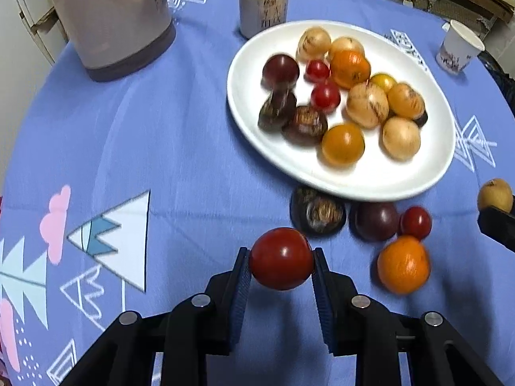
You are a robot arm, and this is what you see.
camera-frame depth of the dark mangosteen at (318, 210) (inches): 7.6
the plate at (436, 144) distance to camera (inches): 9.2
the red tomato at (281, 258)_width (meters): 0.030
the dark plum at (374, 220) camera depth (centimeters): 18.4
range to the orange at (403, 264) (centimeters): 16.7
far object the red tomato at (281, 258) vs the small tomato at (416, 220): small tomato
